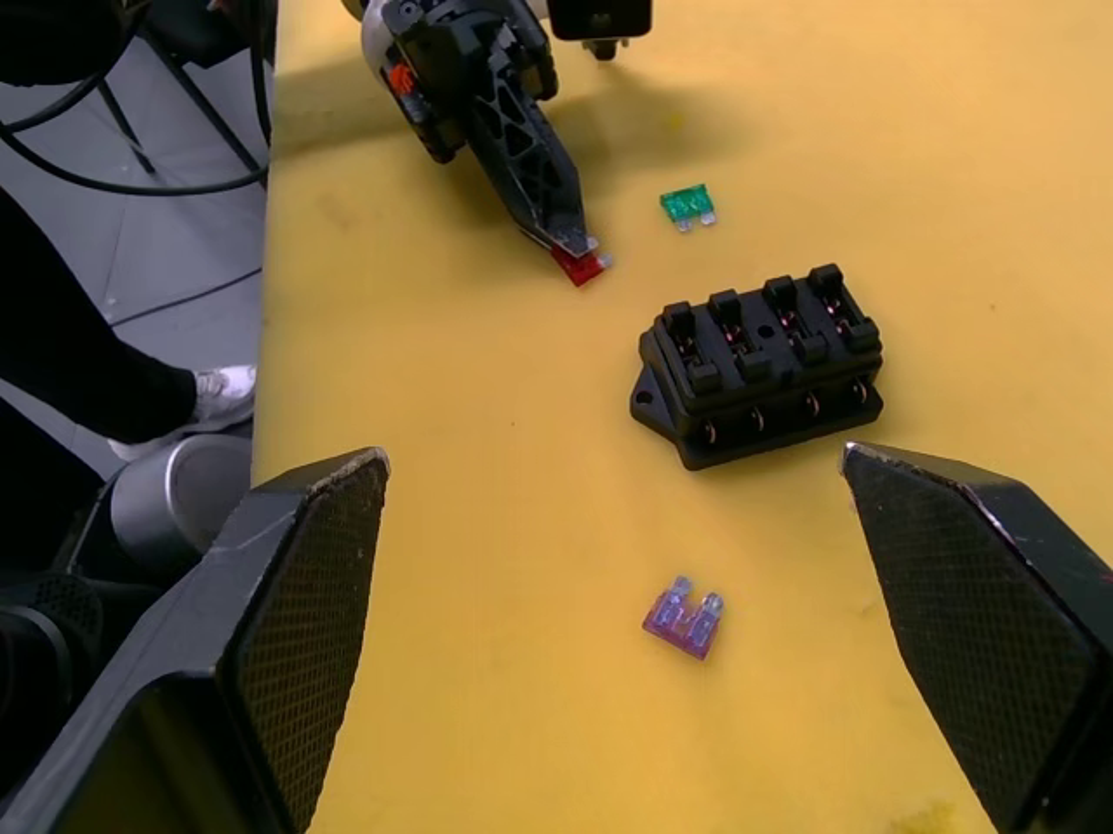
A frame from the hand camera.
On which side should I place a label so it stays clear of the black fuse box seen at (767, 369), right or left? left
Would a person facing the camera need to reach to their left to get the black fuse box seen at (767, 369)? yes
